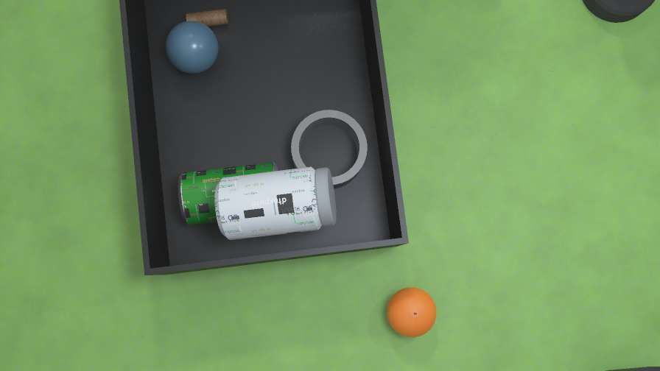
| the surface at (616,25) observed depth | 98.3 centimetres |
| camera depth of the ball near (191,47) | 89.4 centimetres |
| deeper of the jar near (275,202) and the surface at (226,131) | the surface at (226,131) |
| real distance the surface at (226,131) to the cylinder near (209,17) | 15.1 centimetres |
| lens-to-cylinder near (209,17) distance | 94.4 centimetres |
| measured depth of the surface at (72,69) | 95.5 centimetres |
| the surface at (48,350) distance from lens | 91.2 centimetres |
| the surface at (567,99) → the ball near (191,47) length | 50.0 centimetres |
